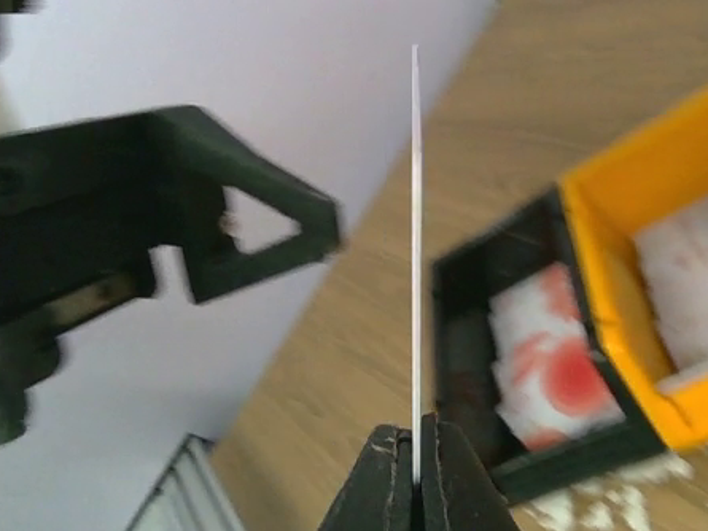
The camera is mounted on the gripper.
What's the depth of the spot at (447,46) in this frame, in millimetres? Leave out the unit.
827
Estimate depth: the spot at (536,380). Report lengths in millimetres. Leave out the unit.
416
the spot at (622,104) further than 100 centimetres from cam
no
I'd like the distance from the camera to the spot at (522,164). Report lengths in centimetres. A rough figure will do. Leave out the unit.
58
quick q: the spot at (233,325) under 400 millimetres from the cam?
no
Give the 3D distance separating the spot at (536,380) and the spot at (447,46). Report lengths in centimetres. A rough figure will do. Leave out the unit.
56
